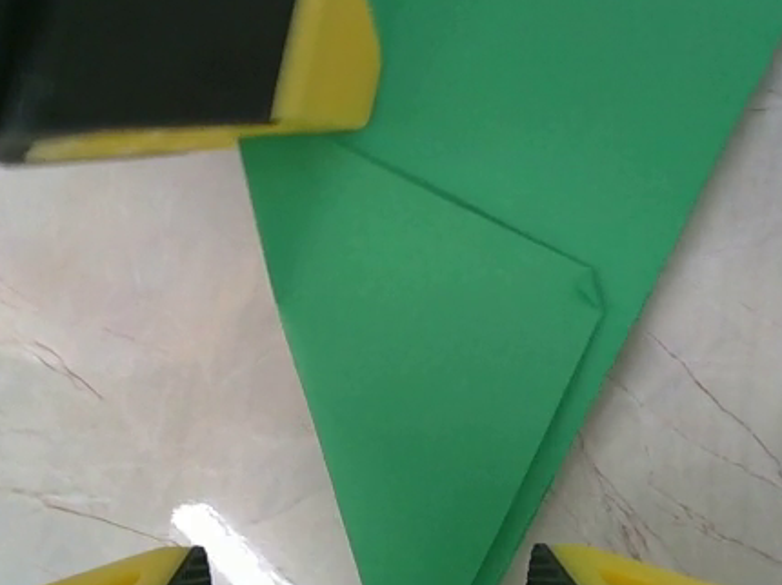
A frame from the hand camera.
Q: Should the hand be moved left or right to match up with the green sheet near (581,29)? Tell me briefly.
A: Easy: right.
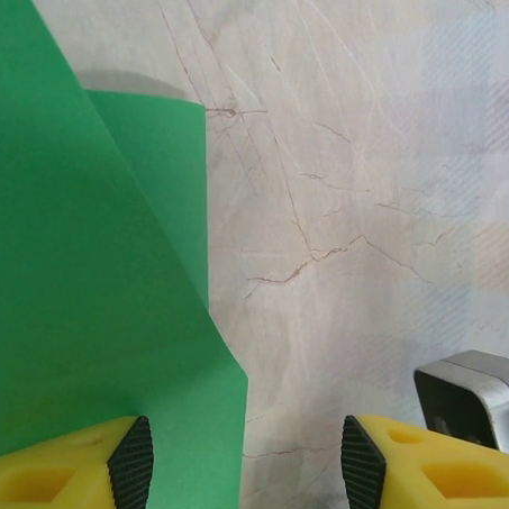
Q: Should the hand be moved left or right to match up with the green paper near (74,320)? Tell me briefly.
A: Easy: left.
